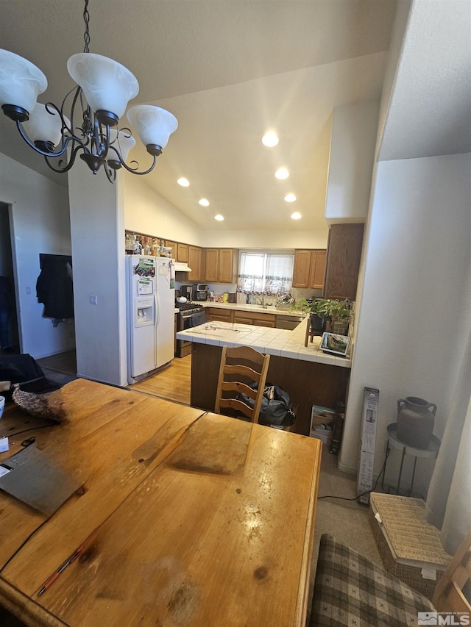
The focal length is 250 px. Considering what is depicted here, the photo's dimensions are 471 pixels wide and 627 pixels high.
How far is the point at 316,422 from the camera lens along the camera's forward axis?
2268 mm

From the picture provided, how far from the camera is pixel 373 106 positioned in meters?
2.04

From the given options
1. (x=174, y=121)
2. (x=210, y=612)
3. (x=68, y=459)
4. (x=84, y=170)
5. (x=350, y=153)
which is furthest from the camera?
(x=84, y=170)

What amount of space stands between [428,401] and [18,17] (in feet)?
12.8

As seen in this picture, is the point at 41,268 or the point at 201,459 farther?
the point at 41,268

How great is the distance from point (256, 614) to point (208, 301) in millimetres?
5373

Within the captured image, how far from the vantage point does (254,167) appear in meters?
3.24

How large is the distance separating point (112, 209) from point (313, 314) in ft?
8.53

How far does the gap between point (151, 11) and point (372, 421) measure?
3.13 m

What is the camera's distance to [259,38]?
174cm

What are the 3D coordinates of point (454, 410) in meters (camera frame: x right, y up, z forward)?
(1.11, -0.49, 1.28)

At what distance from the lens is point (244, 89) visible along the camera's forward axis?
220 centimetres

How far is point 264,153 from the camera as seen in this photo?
2.95 meters

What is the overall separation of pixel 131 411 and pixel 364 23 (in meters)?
2.69

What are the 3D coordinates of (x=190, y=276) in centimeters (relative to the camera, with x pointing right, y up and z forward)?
(-96, 81, 543)

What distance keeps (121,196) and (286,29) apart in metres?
2.23

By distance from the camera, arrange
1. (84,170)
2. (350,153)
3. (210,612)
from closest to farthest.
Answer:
(210,612), (350,153), (84,170)

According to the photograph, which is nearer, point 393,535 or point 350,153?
point 393,535

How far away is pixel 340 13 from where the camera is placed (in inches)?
59.6

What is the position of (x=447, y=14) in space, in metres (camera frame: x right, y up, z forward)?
(0.81, 1.15, 0.97)

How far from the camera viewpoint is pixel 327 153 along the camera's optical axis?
110 inches

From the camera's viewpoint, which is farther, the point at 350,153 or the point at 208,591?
the point at 350,153

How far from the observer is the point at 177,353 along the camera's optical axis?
182 inches
